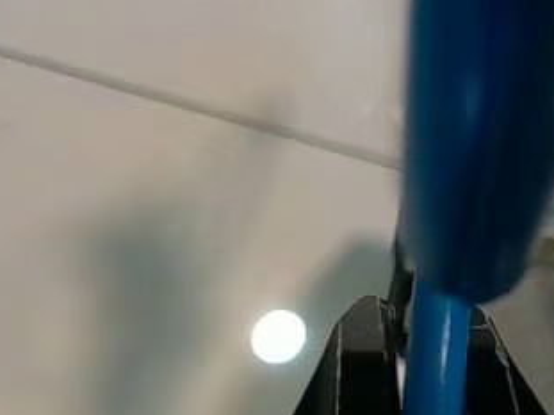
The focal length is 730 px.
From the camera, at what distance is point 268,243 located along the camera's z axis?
664mm

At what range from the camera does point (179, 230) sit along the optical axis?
2.193ft

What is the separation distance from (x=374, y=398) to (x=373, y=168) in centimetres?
57.1

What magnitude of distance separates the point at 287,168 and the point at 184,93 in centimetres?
11.0

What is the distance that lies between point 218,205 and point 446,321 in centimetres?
59.4

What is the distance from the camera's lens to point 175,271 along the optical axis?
677 mm

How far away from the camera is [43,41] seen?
64.9 cm

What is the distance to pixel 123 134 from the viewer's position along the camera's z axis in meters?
0.66

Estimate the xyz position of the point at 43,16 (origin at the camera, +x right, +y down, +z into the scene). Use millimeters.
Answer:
(-196, -162, 645)

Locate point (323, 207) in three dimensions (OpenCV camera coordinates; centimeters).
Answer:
(4.3, 0.0, 65.4)

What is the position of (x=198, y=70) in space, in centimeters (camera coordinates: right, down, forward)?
(-6.6, -11.8, 64.1)

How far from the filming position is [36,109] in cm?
66.0

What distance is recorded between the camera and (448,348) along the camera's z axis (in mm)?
72

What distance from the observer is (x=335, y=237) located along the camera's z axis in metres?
0.66

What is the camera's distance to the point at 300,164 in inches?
25.51
